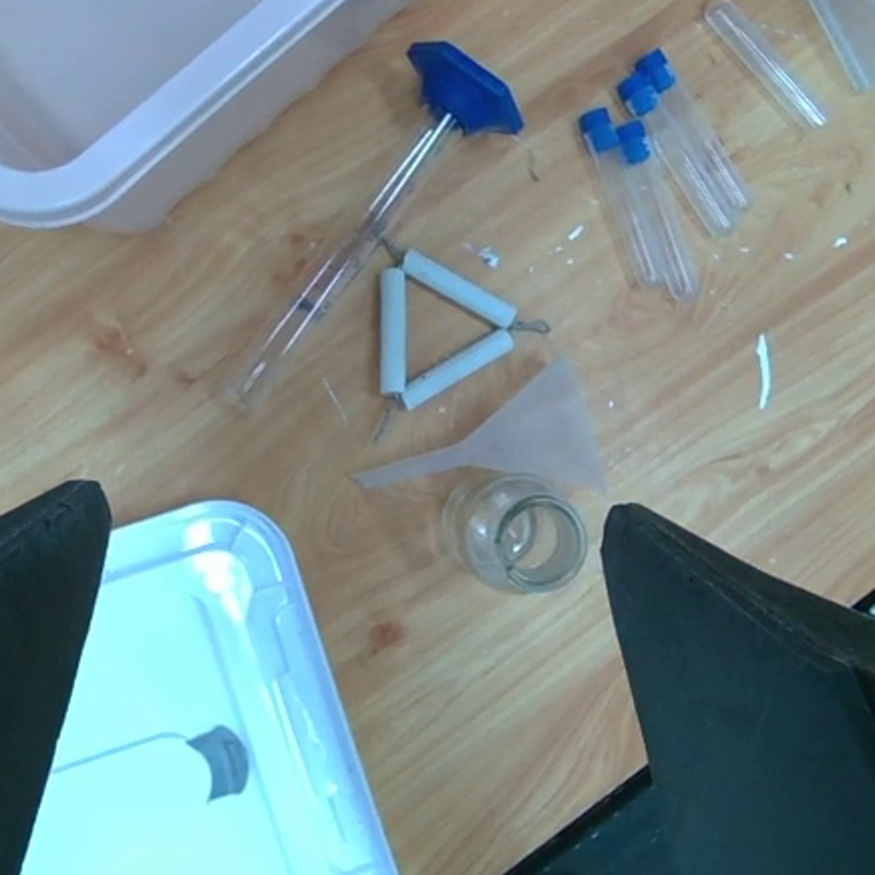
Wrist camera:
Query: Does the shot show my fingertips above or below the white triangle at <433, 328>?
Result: below
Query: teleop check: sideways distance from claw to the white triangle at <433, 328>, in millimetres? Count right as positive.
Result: 32
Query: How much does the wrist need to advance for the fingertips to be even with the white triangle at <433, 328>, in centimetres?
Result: 19.0
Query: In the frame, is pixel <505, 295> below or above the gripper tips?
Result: above
